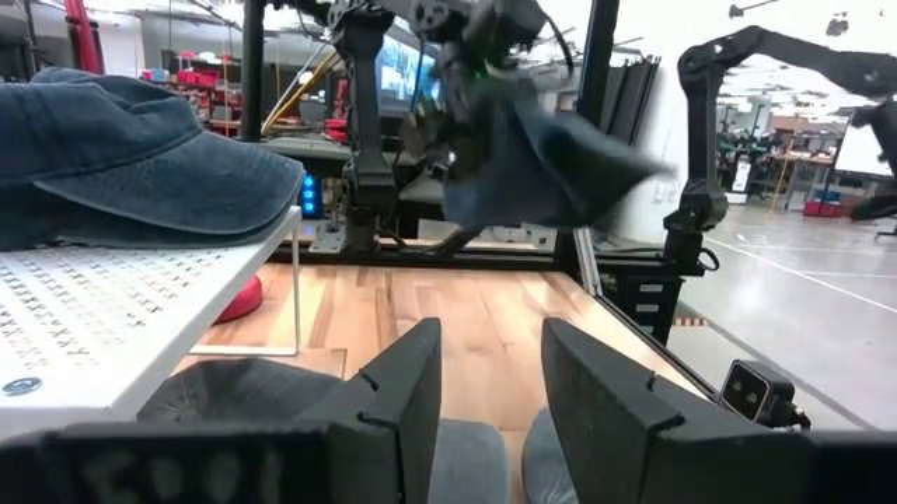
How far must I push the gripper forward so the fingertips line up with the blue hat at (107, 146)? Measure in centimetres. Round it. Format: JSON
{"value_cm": 14}

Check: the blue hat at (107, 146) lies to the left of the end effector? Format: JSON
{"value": true}

